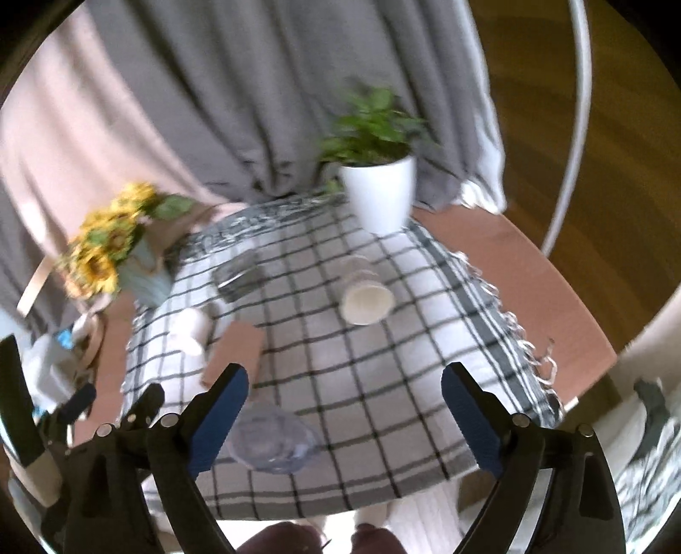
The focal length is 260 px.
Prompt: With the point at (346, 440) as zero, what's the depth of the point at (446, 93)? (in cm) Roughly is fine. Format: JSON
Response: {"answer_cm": 6}

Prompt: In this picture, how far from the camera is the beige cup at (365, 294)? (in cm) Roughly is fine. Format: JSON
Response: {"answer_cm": 35}

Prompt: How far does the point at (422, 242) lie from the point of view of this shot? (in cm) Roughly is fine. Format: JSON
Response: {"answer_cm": 47}

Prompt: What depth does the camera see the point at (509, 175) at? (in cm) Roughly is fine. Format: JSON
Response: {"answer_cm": 42}

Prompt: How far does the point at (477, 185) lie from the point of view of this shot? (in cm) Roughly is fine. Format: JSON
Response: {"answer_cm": 50}

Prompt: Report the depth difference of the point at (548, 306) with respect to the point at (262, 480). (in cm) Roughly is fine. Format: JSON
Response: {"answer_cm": 8}

